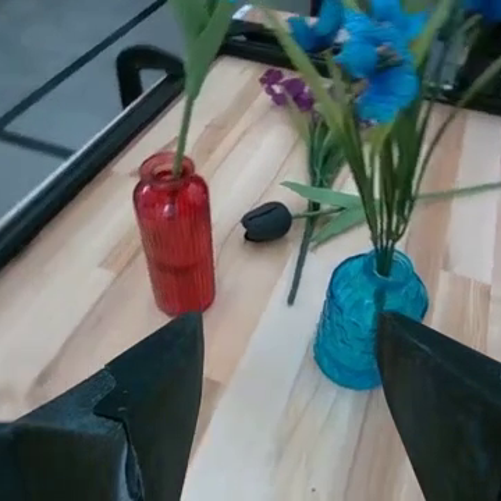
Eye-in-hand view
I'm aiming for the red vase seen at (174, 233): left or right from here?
To bring the tool in line with the red vase seen at (174, 233), nudge it left.
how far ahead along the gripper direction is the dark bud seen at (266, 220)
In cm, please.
Moving straight along its axis, the tool tip reaches the level of the dark bud seen at (266, 220) after 29.8 cm.
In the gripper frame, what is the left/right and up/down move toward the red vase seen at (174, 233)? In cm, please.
The alignment correction needed for the red vase seen at (174, 233) in the gripper frame is 6.0 cm left and 3.3 cm down.
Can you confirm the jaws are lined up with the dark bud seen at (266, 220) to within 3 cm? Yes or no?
No.
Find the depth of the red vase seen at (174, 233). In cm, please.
As far as I can tell, the red vase seen at (174, 233) is 30.0 cm from the camera.
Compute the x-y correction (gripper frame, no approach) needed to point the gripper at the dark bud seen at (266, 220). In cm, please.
Aligning the claw with the dark bud seen at (266, 220) in the end effector's frame takes 0.5 cm right and 5.5 cm down.
